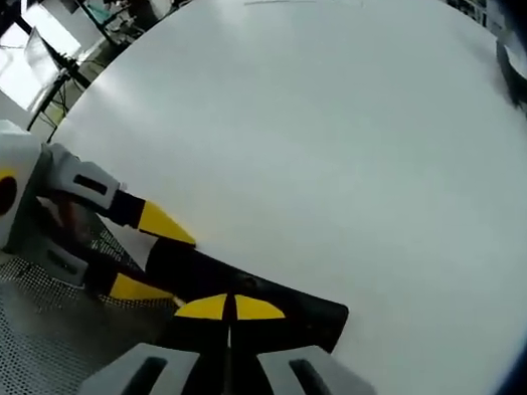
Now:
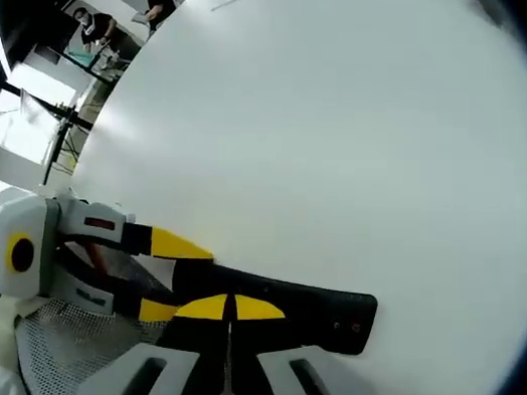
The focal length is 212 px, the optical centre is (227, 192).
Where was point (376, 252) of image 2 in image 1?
[352, 269]
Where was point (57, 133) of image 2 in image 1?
[54, 82]
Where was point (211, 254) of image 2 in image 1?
[194, 240]
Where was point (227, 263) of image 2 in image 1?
[207, 252]
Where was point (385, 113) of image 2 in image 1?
[386, 149]
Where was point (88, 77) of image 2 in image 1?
[97, 35]
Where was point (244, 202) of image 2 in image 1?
[237, 196]
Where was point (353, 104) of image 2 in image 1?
[359, 133]
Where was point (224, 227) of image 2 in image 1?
[211, 215]
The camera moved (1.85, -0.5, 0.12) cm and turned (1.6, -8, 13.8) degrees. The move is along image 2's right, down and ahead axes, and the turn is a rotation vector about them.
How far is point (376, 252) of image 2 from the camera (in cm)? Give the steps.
Same point in image 1: (352, 269)
Lens distortion: too large to triangulate
Depth ≈ 9.8 cm
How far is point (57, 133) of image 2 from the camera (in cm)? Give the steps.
Same point in image 1: (54, 82)
Lens distortion: too large to triangulate
Depth ≈ 54.5 cm
